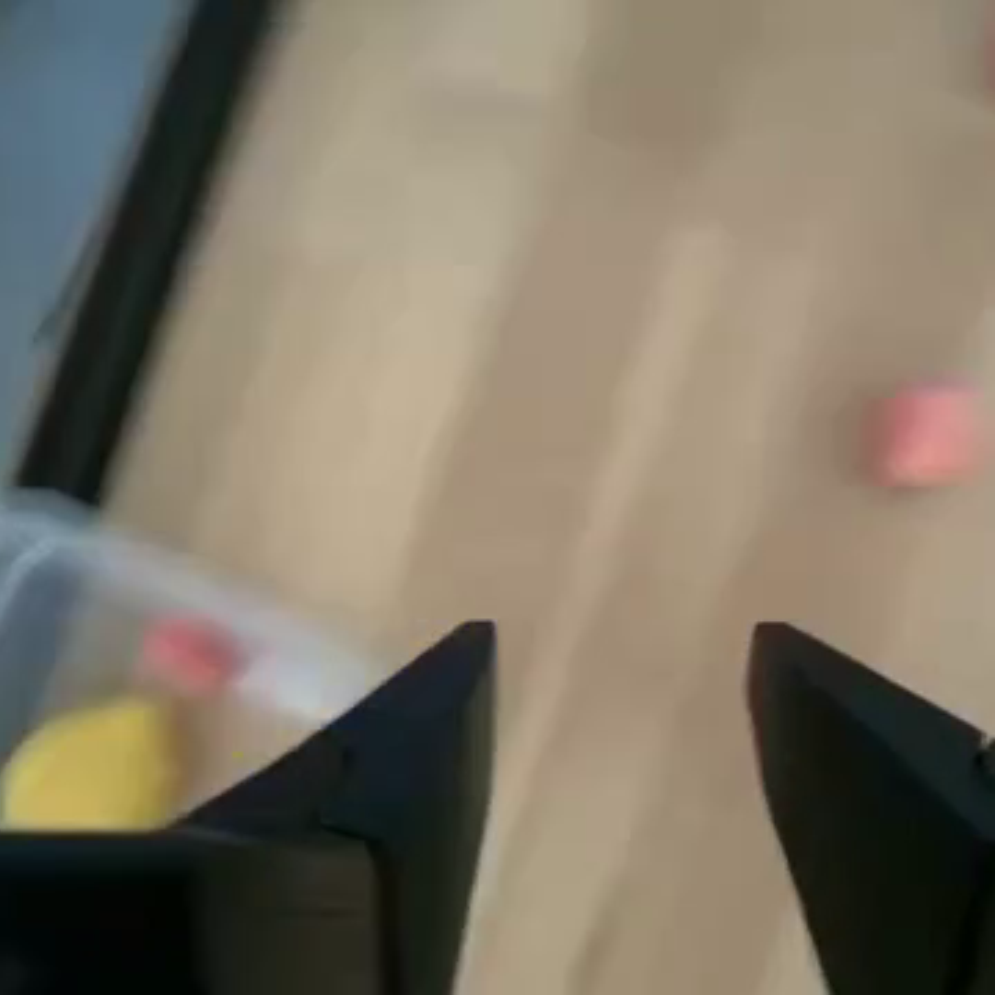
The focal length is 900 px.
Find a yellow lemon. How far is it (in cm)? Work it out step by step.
Pixel: (89, 775)
Opposite edges: (6, 764), (175, 764)
Span in the image = 175 - 6 = 169 px
True span: about 4.8 cm
Distance = focal length * true span / span in the image = 900 * 4.8 / 169 = 25.6 cm
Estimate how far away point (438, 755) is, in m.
0.071
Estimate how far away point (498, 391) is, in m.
0.272
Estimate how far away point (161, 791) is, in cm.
26.3
